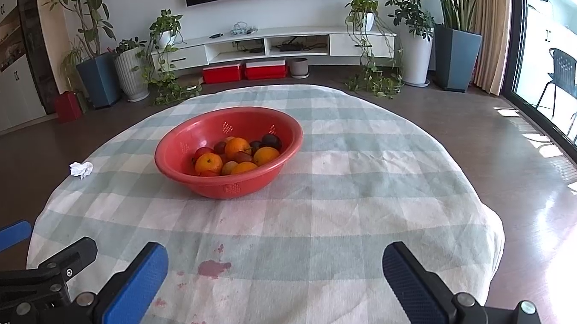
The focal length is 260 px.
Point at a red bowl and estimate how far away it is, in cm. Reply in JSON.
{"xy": [250, 122], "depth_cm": 41.3}
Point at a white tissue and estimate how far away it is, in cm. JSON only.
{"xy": [82, 170], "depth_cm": 38.7}
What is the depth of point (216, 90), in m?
2.12
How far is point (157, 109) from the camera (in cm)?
197.0
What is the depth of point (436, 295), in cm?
6.6
